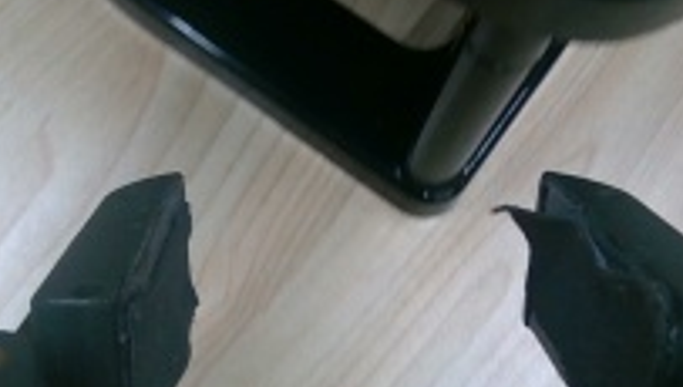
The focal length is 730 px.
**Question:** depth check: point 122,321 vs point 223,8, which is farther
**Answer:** Point 223,8

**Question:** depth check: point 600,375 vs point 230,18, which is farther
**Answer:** Point 230,18

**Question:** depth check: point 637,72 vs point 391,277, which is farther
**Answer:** Point 637,72

